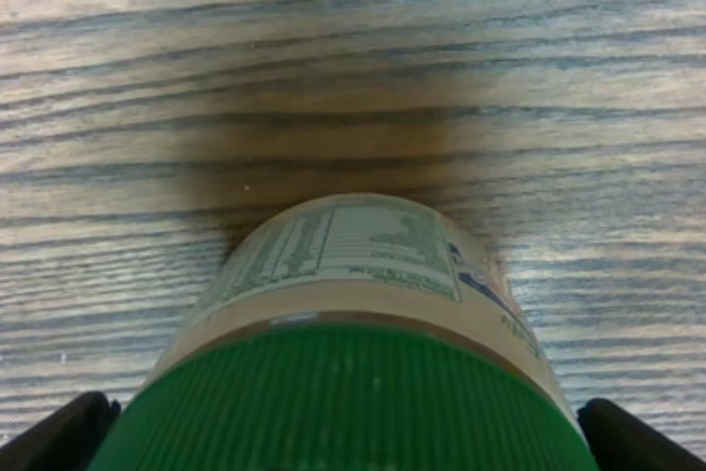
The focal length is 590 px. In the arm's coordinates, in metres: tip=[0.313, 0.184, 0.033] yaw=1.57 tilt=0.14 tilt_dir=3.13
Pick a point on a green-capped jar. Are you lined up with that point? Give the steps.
Green-capped jar: at (353, 276)
Where the gripper would land: (362, 315)
Gap right in the image ≈ -0.001 m
Gap up in the image ≈ 0.028 m
Image right, in the arm's axes = (cos(yaw), sin(yaw)) = (cos(1.57), sin(1.57)) = (0.001, 1.000)
Image up, in the arm's axes = (-sin(yaw), cos(yaw)) = (-1.000, 0.001)
Move = gap right * image right + gap up * image up = -0.001 * (0.001, 1.000) + 0.028 * (-1.000, 0.001) = (-0.028, -0.001) m
Target = tip + move = (0.313, 0.184) + (-0.028, -0.001) = (0.285, 0.183) m
Distance to move = sqrt((-0.028)^2 + (-0.001)^2) = 0.028 m
Lined up (within 0.02 m)? 0.028 >= 0.02, so no
